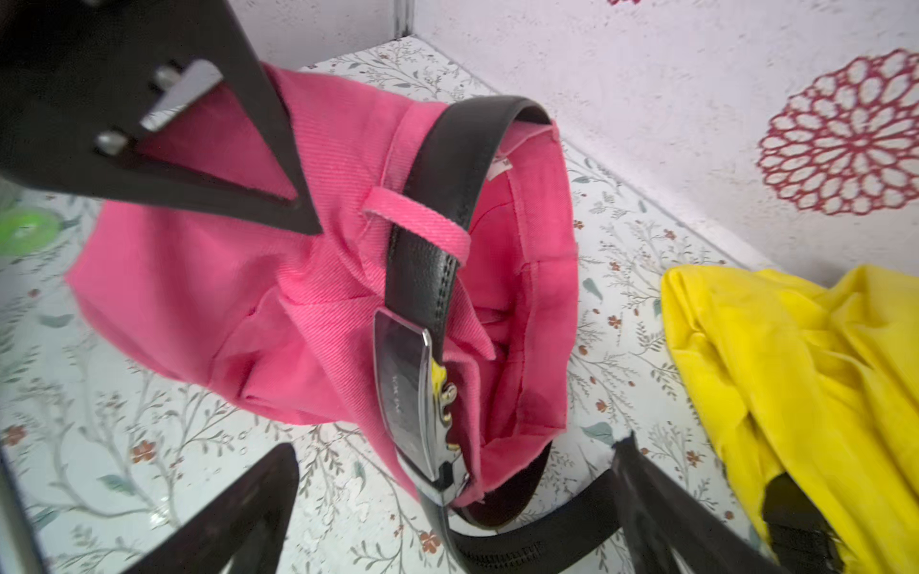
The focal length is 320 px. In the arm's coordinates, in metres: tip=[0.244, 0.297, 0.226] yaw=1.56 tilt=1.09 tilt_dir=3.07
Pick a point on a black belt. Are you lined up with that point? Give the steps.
Black belt: at (543, 546)
Spot straight below the gripper: (443, 482)
Error right in the image: about 0.094 m
Error up in the image: about -0.026 m
Image right, in the arm's axes = (cos(yaw), sin(yaw)) = (cos(1.56), sin(1.56)) = (0.011, 1.000)
Image up, in the arm's axes = (-sin(yaw), cos(yaw)) = (-1.000, 0.011)
Move = error right * image right + error up * image up = 0.094 * (0.011, 1.000) + (-0.026) * (-1.000, 0.011) = (0.027, 0.094) m
Goal = tip + move = (0.244, 0.297) + (0.027, 0.094) = (0.271, 0.391) m
Distance to move = sqrt(0.027^2 + 0.094^2) = 0.098 m
Lined up (within 0.02 m)? 0.098 >= 0.02, so no
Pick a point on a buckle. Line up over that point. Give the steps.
Buckle: at (416, 393)
Spot straight below the gripper: (443, 482)
Error right in the image: about -0.013 m
Error up in the image: about 0.025 m
Image right, in the arm's axes = (cos(yaw), sin(yaw)) = (cos(1.56), sin(1.56)) = (0.011, 1.000)
Image up, in the arm's axes = (-sin(yaw), cos(yaw)) = (-1.000, 0.011)
Move = error right * image right + error up * image up = -0.013 * (0.011, 1.000) + 0.025 * (-1.000, 0.011) = (-0.025, -0.013) m
Goal = tip + move = (0.244, 0.297) + (-0.025, -0.013) = (0.219, 0.284) m
Distance to move = sqrt((-0.025)^2 + (-0.013)^2) = 0.028 m
Lined up to begin with (within 0.02 m)? 0.028 >= 0.02, so no
